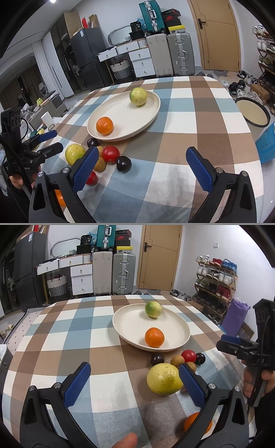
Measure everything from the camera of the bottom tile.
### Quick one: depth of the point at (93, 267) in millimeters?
1259mm

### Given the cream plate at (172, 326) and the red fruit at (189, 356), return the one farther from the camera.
the cream plate

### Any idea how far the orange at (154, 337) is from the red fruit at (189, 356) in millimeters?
78mm

